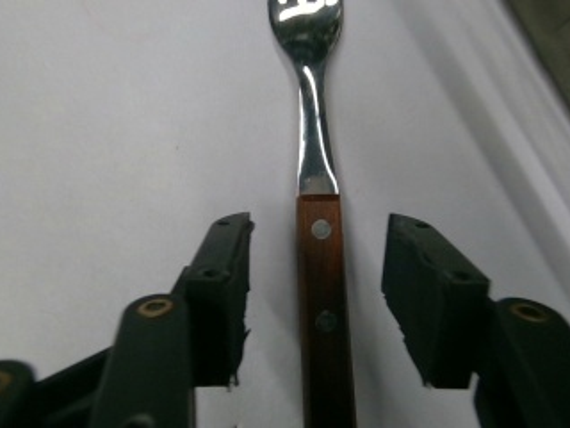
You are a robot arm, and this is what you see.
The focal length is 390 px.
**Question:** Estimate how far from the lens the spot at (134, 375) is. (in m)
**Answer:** The spot at (134, 375) sits about 0.051 m away.

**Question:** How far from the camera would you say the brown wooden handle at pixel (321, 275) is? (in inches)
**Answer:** Approximately 4.5 in.

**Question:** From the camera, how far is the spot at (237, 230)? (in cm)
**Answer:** It's roughly 8.9 cm from the lens.

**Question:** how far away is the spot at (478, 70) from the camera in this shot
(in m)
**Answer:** I'd estimate 0.126 m.

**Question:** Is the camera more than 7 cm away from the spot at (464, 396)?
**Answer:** Yes

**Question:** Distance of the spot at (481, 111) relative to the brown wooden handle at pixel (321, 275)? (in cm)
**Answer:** Approximately 7.4 cm.

